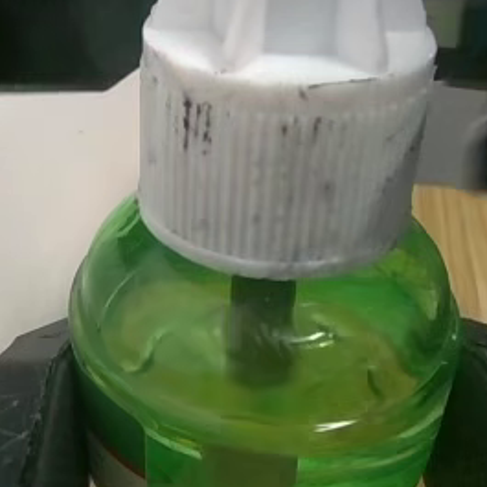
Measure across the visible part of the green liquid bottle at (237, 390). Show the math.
Physical size: about 3.7 cm
Endpoints: (81, 378), (443, 407)
Size in pixels = sqrt((443 - 81)^2 + (407 - 378)^2) = 363 px
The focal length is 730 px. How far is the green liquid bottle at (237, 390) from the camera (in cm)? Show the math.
Distance from the camera = focal length * physical size / size in pixels = 730 * 3.7 / 363 = 7.4 cm
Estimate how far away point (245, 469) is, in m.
0.07
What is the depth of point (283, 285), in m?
0.07
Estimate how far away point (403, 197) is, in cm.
6.3
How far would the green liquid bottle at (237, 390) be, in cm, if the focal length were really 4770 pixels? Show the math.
Distance from the camera = focal length * physical size / size in pixels = 4770 * 3.7 / 363 = 48.6 cm
